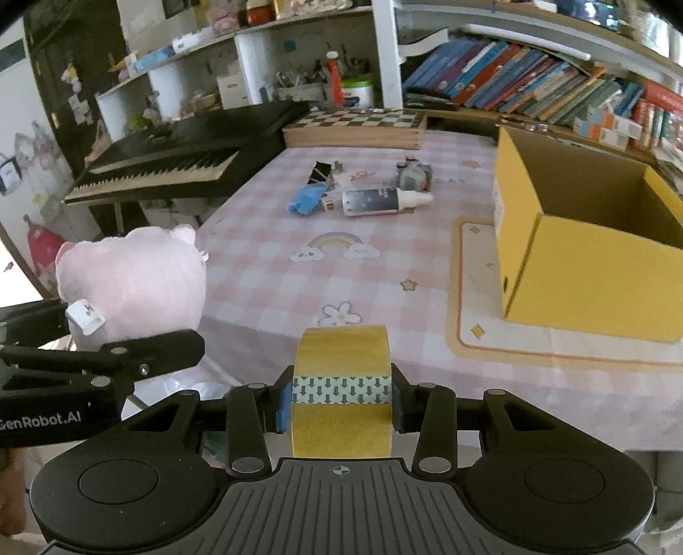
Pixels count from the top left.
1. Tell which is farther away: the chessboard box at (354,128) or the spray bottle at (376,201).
Farther: the chessboard box
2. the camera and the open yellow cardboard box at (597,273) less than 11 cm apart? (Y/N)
N
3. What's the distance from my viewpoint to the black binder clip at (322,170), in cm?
About 45.2 cm from the camera.
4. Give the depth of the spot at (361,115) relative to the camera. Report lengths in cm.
Its depth is about 60.7 cm.
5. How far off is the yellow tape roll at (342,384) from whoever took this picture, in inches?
It's about 4.6 in away.
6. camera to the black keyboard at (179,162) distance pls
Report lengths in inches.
Looks like 26.0 in.
